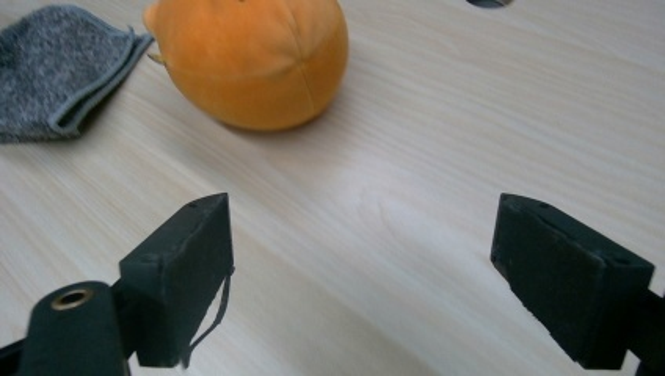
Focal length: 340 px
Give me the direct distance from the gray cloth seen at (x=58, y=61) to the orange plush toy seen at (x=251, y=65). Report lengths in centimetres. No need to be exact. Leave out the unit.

20

